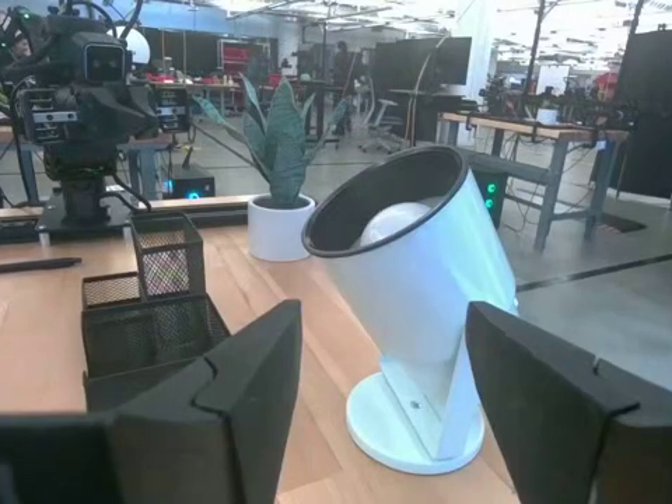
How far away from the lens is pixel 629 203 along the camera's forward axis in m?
4.538

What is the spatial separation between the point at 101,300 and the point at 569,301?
247.6 centimetres

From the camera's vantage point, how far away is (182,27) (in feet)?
14.035

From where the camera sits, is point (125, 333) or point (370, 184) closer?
point (370, 184)

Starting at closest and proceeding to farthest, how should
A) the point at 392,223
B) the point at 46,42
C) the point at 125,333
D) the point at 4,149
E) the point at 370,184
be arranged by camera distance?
the point at 392,223 < the point at 370,184 < the point at 125,333 < the point at 46,42 < the point at 4,149

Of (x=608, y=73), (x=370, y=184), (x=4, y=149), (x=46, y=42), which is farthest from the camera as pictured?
(x=608, y=73)

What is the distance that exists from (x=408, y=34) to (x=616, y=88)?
1.966 m

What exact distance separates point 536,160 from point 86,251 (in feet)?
11.595

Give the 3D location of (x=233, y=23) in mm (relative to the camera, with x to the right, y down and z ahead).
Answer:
(-981, -2184, 4367)

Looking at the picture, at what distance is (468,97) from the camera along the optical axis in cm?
394.0

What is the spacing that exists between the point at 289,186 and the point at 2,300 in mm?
348

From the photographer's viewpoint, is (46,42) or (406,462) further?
(46,42)

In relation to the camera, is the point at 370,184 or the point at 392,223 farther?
the point at 370,184

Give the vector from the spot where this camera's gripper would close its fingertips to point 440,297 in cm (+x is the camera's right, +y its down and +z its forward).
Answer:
(4.3, 0.6, 13.6)

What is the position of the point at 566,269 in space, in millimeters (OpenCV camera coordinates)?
(1463, 111, 2856)

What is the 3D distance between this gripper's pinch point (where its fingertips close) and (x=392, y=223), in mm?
156

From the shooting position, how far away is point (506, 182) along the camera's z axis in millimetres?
3411

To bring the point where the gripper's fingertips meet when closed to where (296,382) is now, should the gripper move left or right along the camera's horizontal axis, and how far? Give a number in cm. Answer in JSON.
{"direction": "left", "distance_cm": 2.2}

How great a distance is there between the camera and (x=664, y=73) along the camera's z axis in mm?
3958

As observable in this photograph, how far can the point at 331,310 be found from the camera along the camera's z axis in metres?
0.506

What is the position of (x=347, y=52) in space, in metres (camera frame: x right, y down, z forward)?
(0.118, -1.953, 4.464)

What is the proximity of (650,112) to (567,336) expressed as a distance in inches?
112.46

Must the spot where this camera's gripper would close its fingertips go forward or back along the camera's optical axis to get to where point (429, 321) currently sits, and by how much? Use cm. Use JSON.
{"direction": "forward", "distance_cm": 14.4}

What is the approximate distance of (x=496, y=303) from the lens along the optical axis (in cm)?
26.2

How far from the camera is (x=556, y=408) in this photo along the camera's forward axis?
0.070 m

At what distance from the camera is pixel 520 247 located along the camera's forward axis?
10.562ft

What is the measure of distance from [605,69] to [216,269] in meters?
4.515
